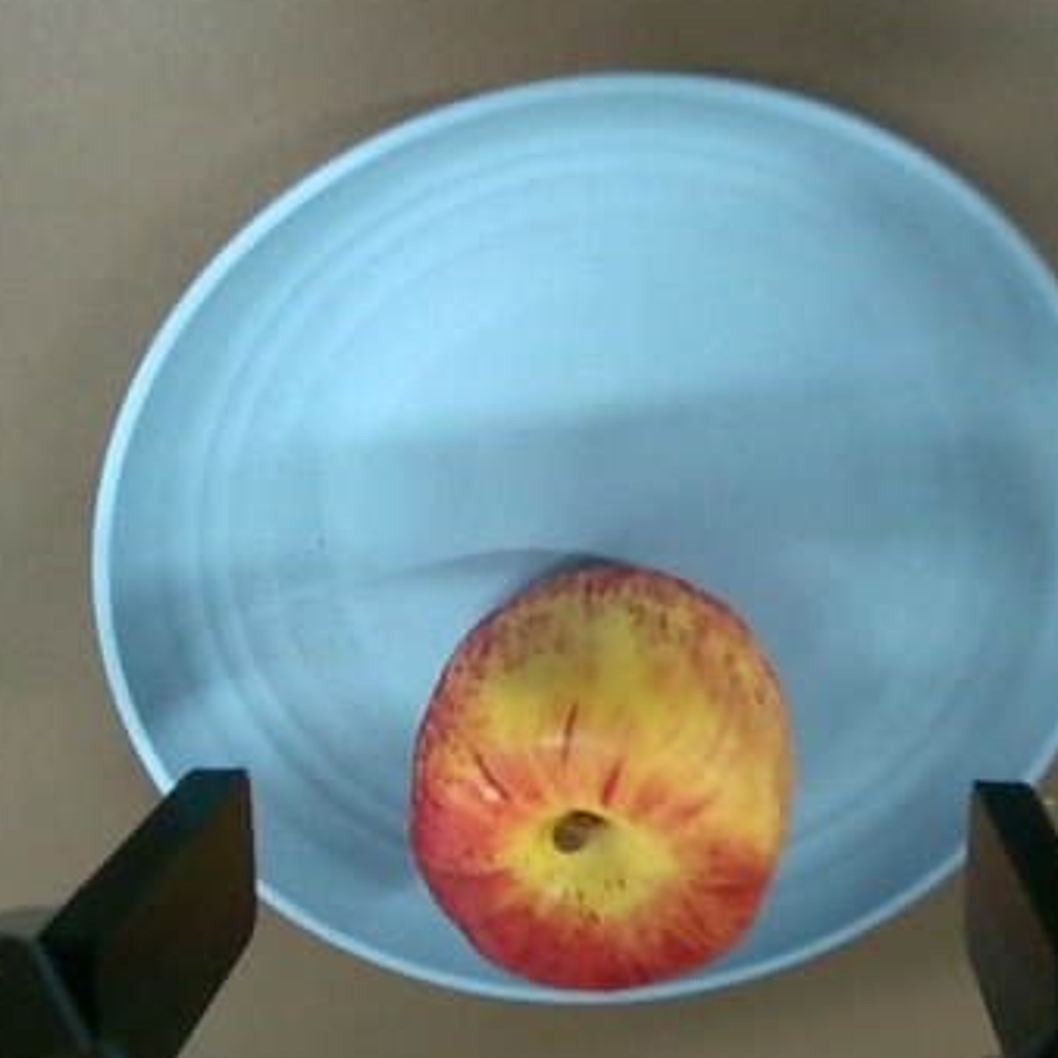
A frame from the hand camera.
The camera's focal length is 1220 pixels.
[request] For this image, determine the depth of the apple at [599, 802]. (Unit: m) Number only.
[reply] 0.206
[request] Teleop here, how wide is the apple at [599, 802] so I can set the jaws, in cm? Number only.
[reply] 6.8
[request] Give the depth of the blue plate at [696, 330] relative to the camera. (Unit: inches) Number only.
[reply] 9.5
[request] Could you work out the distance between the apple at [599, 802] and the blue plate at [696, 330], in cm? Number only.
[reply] 9.1
